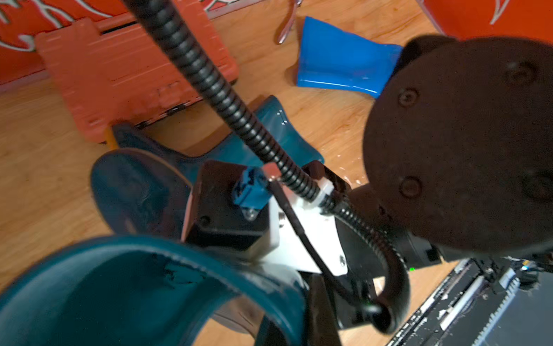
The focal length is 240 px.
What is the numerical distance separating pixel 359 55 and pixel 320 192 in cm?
50.7

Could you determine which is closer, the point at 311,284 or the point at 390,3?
the point at 311,284

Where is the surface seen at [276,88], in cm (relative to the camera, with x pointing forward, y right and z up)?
(50.4, 0.2, 17.2)

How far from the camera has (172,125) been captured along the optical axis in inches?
18.30

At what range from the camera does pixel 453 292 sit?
1.541 feet

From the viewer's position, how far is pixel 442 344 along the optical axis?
0.447m

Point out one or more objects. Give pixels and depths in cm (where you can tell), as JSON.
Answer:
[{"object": "orange ribbed case", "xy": [125, 71], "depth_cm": 41.4}, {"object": "dark teal rubber boot", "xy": [106, 279]}]

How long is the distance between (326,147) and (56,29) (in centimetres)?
51.3

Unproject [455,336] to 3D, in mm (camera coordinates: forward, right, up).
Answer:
(452, 356, -301)

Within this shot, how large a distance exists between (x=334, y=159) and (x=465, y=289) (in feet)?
1.227

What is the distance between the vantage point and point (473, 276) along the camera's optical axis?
48.0 cm

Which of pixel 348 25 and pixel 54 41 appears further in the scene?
pixel 348 25

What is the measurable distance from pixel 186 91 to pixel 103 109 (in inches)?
4.91

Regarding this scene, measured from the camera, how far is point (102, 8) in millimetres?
428

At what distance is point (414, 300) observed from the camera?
0.456 metres

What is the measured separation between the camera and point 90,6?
0.415 metres

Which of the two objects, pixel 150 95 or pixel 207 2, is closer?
pixel 150 95

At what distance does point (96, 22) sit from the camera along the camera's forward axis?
43.6 cm
